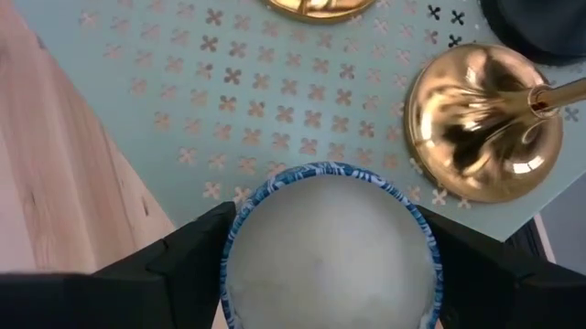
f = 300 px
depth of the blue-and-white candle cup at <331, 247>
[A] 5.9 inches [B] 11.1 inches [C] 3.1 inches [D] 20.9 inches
C
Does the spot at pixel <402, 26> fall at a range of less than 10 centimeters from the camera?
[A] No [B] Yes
A
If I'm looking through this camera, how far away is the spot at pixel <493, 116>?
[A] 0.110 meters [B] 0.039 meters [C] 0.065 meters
A
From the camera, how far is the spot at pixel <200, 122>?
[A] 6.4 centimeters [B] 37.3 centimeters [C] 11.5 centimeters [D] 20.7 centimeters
C
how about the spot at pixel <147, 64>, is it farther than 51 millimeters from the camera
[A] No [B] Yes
B
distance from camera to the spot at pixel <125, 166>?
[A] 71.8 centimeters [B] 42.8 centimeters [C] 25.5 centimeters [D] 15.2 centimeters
C
